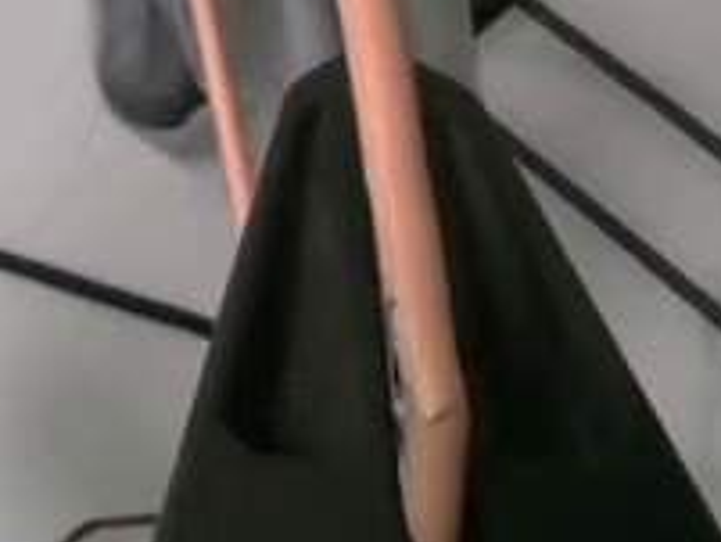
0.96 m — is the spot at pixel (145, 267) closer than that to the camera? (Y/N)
N

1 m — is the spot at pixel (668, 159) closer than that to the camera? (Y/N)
N

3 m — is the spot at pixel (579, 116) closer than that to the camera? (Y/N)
Y

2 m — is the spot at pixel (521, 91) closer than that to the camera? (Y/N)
Y

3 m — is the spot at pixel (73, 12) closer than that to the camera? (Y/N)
Y

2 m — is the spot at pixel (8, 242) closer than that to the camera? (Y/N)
Y

